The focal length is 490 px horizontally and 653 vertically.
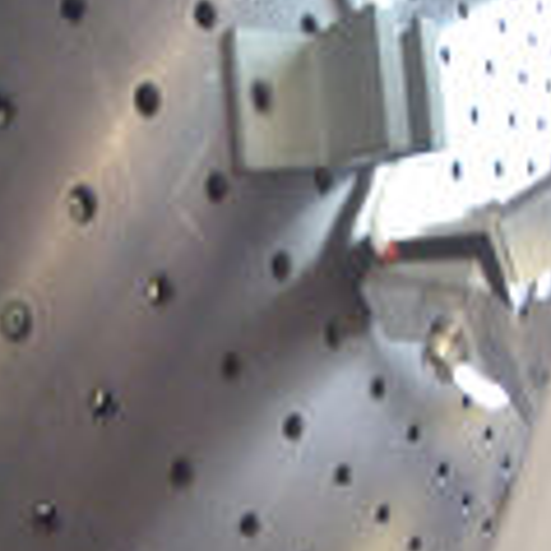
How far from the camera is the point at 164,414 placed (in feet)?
0.377

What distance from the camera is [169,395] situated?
0.379 ft

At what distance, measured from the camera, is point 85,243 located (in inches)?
4.07

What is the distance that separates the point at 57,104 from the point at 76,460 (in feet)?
0.199

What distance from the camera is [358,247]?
0.491 feet

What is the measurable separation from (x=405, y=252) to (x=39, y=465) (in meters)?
0.107

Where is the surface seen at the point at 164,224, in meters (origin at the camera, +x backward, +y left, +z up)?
(-0.114, 0.026, 0.009)

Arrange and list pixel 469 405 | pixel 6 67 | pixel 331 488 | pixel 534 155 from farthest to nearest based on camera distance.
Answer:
pixel 534 155 > pixel 469 405 > pixel 331 488 > pixel 6 67

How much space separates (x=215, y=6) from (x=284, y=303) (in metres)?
0.063

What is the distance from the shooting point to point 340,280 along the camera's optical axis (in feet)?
0.477

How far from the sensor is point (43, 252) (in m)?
0.098

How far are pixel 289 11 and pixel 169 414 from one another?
90 mm

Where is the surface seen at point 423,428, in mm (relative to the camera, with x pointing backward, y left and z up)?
(-171, -55, -42)

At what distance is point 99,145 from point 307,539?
10.4cm

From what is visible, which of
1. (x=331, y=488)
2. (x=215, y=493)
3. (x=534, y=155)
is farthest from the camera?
(x=534, y=155)

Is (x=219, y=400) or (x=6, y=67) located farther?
(x=219, y=400)

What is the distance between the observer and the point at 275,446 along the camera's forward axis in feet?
0.439

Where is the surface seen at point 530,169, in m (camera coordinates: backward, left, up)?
(-0.219, -0.127, 0.040)

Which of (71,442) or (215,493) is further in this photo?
(215,493)

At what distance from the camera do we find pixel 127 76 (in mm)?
107

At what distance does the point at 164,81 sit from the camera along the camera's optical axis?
0.370 ft

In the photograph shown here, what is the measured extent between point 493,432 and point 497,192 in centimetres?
8.1

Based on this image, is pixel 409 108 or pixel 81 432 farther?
pixel 409 108
